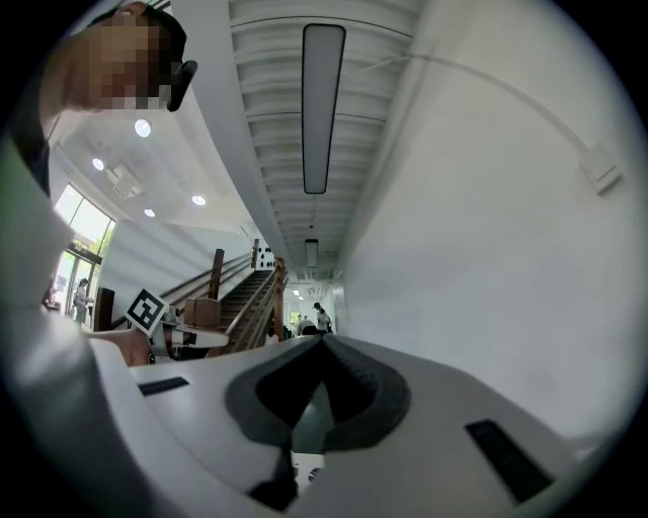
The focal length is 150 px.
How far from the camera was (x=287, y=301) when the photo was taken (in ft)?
20.171

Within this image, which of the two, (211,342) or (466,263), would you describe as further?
(466,263)

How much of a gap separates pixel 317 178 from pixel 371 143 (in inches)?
25.90

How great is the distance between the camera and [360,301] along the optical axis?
1.926 metres

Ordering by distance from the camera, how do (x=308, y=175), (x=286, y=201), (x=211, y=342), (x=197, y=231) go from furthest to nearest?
(x=197, y=231) > (x=286, y=201) > (x=308, y=175) > (x=211, y=342)

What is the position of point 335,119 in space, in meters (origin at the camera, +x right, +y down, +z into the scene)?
(0.081, -1.137, 1.004)

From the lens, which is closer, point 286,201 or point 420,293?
point 420,293

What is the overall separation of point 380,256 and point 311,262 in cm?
194.5

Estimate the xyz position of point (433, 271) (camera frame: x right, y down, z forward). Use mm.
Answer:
(554, 70, 690)

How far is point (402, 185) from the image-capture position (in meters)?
0.929

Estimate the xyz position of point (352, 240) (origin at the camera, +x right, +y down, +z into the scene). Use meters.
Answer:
(0.407, -0.268, 2.273)

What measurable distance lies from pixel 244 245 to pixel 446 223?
17.499ft

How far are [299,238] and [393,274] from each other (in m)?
2.099

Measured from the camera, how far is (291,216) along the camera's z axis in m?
2.214

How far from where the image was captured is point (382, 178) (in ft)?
4.004

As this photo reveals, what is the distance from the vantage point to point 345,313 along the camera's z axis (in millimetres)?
2802

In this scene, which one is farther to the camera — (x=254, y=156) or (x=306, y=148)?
(x=254, y=156)

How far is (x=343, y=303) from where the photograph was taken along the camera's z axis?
2.951 m

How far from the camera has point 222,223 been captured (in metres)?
5.693

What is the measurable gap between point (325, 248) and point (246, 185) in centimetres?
225.9

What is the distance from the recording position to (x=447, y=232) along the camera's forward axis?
59.5 cm

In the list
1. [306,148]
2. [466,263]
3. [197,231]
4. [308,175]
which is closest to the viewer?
[466,263]

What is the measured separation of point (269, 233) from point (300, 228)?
0.547m
